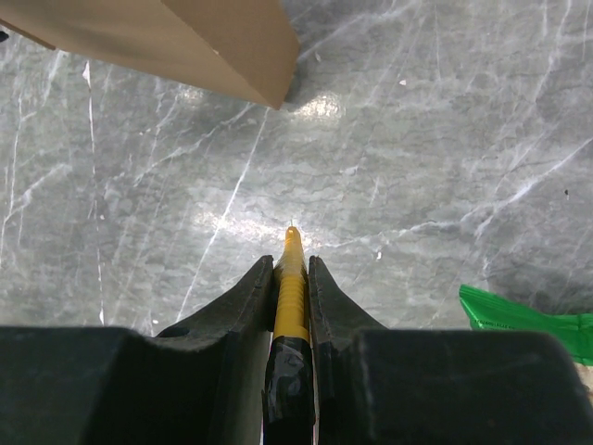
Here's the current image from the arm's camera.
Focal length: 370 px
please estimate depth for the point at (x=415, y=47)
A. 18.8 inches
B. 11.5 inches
B.
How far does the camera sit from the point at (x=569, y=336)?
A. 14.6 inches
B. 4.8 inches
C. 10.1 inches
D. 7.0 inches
C.
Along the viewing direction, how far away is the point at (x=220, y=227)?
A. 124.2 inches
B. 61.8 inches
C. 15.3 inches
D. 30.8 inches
C.
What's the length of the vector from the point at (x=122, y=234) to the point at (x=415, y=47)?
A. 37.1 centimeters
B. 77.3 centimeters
A.
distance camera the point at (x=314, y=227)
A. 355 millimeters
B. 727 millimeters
A.
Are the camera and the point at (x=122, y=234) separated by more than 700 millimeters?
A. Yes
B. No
B.
